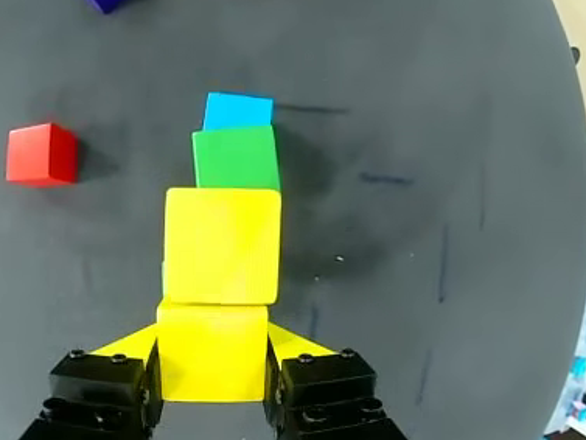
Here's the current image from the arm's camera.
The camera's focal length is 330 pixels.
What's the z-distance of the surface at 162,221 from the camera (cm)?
16.3 cm
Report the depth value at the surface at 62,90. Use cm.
15.4 cm
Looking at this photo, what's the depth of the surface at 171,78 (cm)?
16.4 cm
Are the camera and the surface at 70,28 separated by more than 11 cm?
yes
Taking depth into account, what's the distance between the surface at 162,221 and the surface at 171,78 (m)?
0.082 m
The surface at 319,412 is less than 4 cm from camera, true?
no
